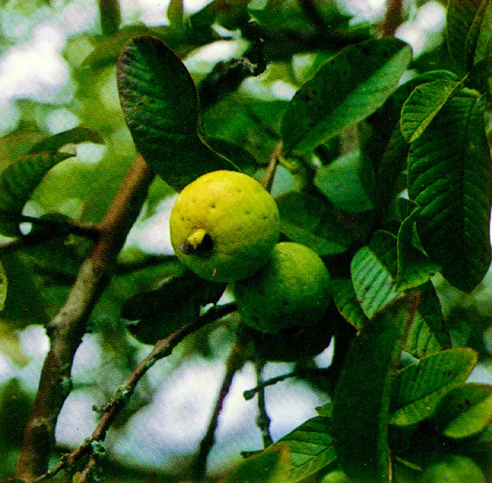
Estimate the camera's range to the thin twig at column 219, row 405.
approximately 516 millimeters
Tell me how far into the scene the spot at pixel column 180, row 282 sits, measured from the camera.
approximately 492 millimeters
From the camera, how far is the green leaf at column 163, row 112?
approximately 438 millimeters
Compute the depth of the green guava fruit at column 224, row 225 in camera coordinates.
approximately 404 millimeters
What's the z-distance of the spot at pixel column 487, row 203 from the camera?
approximately 443 millimeters
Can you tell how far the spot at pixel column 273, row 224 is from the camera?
approximately 421 millimeters
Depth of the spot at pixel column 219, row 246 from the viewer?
approximately 406 millimeters
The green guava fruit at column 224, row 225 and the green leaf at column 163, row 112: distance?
approximately 72 millimeters
